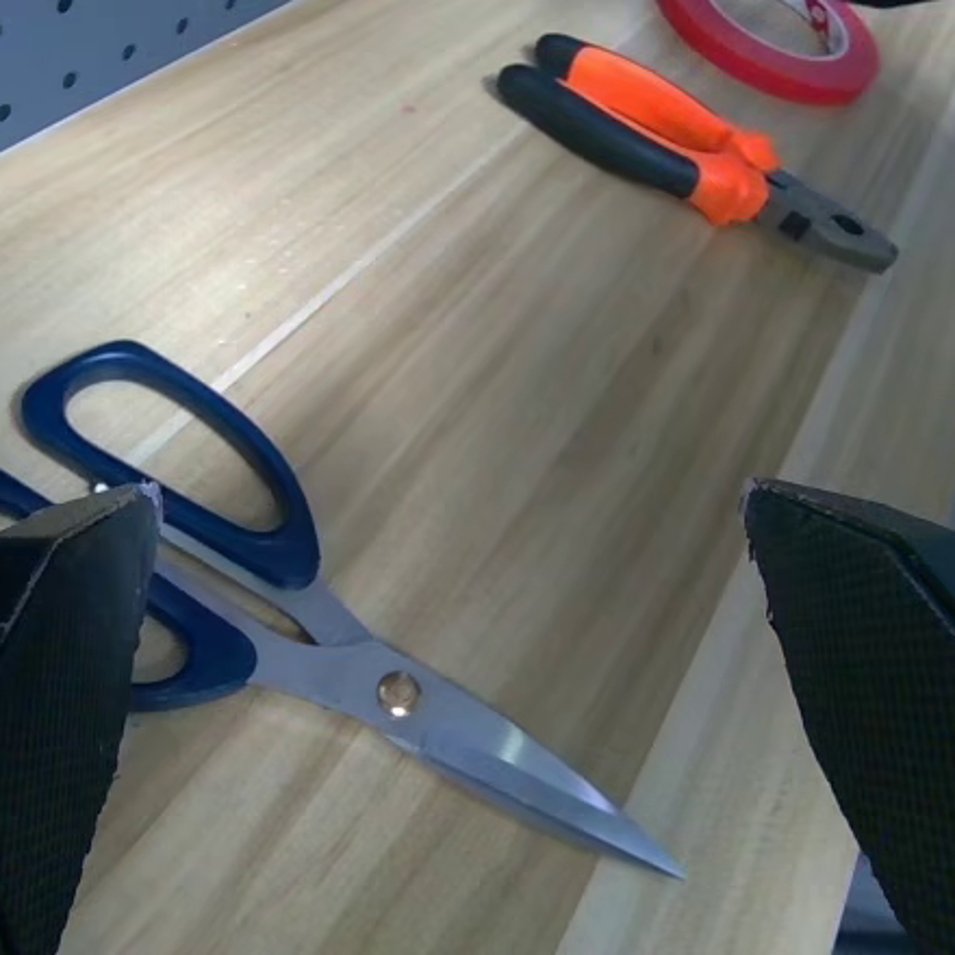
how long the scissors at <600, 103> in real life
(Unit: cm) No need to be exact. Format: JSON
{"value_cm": 15}
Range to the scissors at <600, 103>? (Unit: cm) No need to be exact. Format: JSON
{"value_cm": 33}
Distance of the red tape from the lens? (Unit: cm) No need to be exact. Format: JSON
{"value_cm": 38}
